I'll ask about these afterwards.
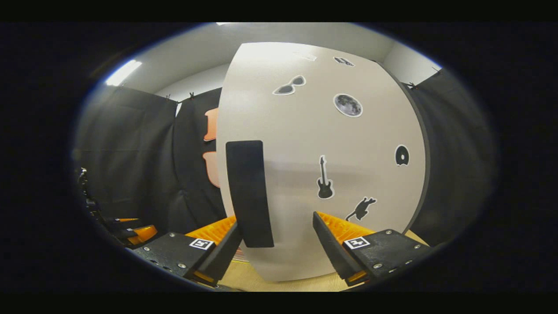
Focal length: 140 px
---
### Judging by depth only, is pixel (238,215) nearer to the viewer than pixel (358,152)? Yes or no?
yes

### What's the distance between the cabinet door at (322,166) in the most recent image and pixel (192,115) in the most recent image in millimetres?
908

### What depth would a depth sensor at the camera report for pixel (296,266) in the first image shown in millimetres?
147

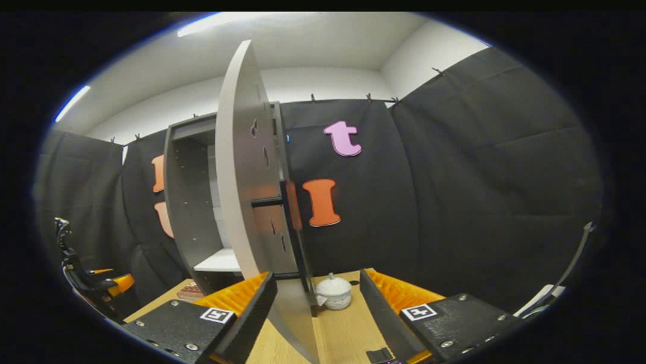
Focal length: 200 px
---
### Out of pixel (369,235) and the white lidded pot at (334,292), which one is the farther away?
pixel (369,235)

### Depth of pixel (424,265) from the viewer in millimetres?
1015

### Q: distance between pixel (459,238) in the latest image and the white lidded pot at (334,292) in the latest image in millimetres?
806

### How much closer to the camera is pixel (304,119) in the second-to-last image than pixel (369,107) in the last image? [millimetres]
1026

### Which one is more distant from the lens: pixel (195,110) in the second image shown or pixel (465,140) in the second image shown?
pixel (195,110) in the second image shown

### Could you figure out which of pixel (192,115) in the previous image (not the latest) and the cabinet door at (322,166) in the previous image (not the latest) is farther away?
pixel (192,115) in the previous image (not the latest)

